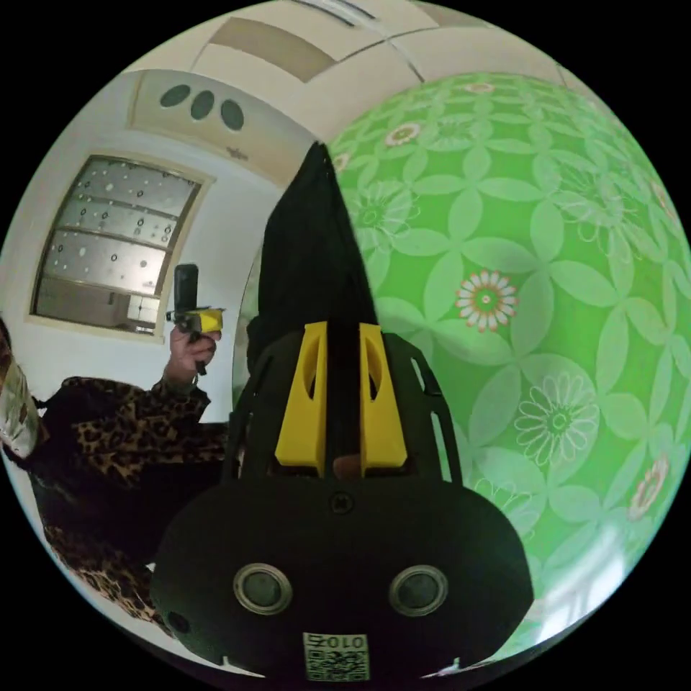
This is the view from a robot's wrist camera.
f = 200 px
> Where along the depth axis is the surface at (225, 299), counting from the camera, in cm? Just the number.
167.4
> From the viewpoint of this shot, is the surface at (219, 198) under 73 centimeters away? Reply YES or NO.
NO
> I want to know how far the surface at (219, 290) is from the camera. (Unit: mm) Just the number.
1606
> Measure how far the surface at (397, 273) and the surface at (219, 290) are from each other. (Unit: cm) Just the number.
194.6
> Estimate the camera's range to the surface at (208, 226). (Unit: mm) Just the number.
1349
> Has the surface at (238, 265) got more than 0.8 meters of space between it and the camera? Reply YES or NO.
YES
